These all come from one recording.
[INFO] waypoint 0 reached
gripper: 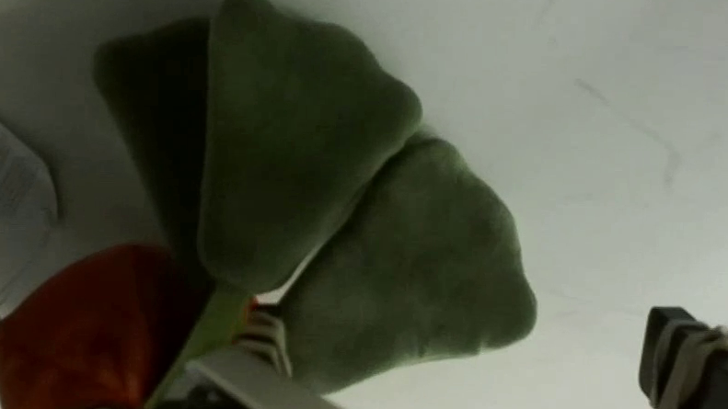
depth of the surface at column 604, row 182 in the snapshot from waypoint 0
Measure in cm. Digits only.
20.5
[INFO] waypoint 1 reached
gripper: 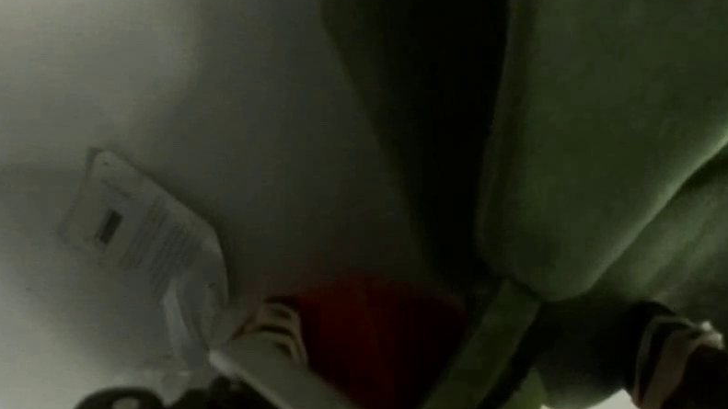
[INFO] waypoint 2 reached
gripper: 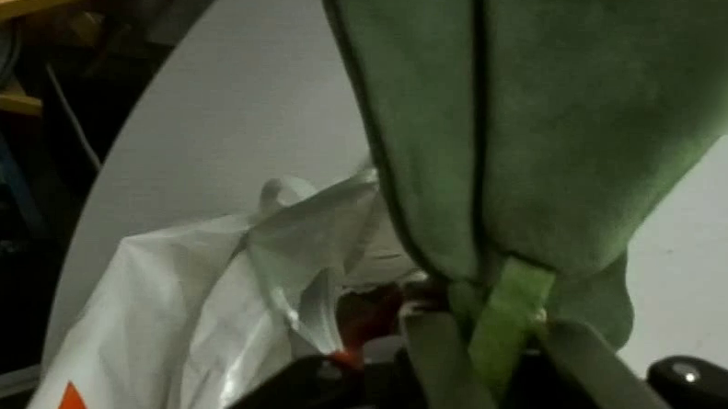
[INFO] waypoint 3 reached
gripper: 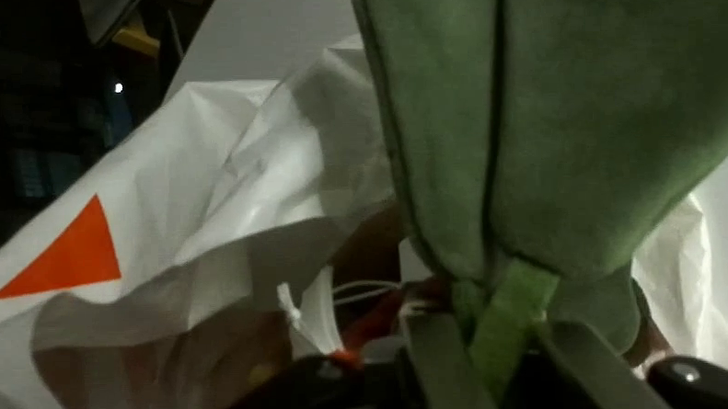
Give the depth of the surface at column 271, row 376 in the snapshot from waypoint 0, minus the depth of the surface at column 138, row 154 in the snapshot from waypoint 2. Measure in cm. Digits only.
-29.7
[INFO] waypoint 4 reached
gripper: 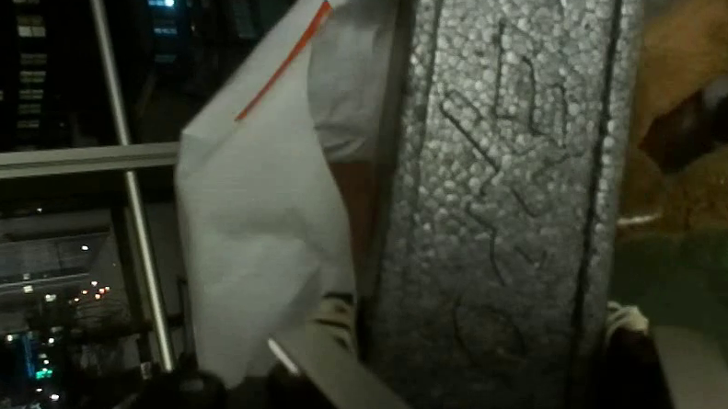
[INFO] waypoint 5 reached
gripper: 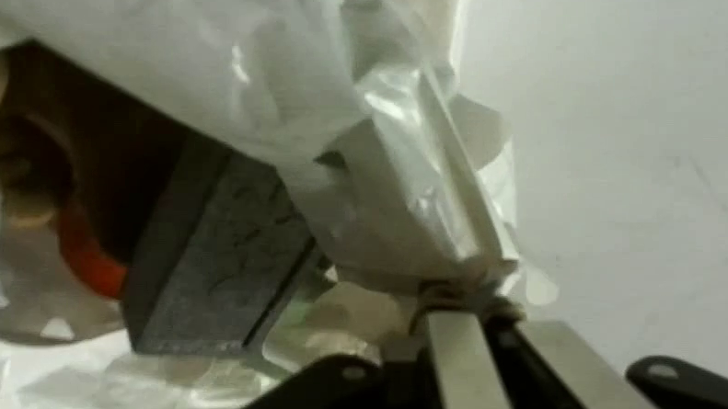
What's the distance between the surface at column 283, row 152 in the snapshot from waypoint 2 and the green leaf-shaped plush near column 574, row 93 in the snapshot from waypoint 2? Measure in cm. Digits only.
23.4
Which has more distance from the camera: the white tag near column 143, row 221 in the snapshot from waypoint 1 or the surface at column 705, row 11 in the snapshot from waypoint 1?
white tag near column 143, row 221 in the snapshot from waypoint 1
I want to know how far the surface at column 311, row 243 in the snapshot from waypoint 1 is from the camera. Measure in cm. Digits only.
18.3
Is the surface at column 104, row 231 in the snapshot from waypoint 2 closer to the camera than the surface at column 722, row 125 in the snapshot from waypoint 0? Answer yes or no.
No.
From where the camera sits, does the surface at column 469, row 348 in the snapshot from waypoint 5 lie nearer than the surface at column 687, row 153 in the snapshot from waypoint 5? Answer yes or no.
Yes.
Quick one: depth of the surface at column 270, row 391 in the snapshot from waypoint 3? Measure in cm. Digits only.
11.1
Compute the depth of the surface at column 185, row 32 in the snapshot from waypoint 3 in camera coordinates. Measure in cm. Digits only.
211.5
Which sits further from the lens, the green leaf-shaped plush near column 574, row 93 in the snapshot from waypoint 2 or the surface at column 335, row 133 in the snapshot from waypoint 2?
surface at column 335, row 133 in the snapshot from waypoint 2
